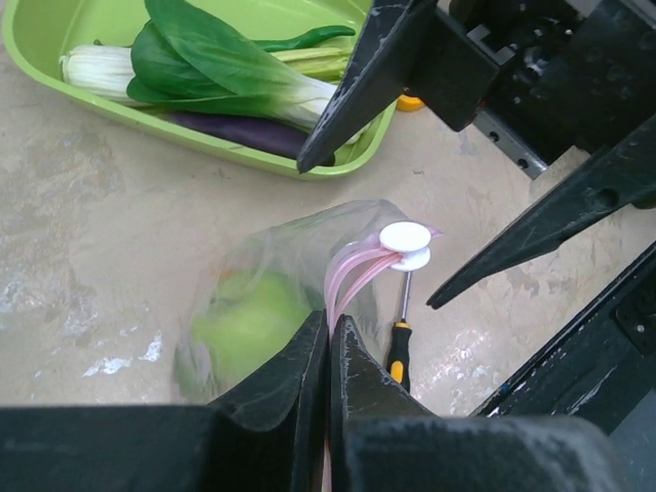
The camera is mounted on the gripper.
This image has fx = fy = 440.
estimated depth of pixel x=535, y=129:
0.199 meters
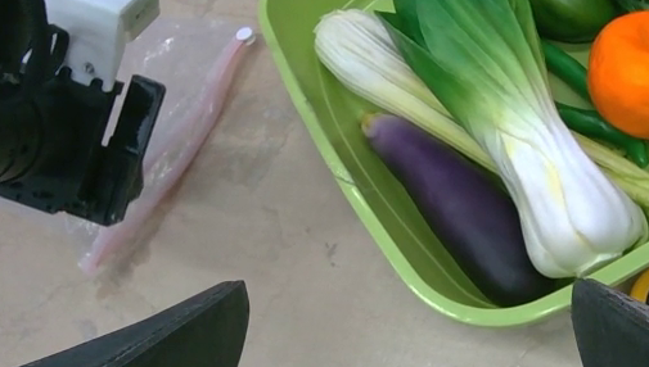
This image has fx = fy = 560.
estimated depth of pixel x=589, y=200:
0.254 meters
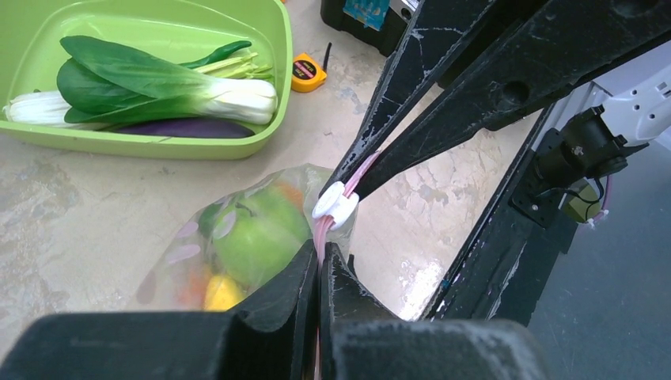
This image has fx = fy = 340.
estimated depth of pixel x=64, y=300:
0.357 meters
